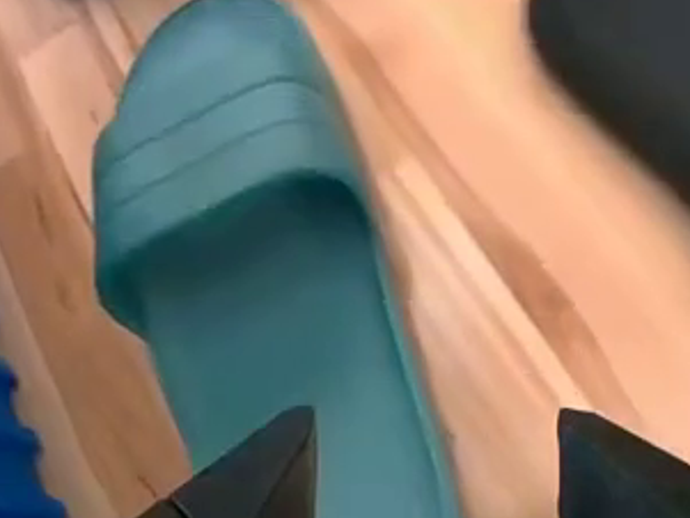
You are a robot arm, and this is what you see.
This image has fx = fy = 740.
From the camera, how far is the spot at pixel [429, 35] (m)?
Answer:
about 0.321 m
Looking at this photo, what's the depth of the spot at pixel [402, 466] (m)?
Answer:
about 0.237 m
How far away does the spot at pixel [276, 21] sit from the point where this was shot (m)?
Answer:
about 0.302 m
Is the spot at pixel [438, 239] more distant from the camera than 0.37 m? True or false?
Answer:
false
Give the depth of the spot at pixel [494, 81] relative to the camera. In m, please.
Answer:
about 0.305 m
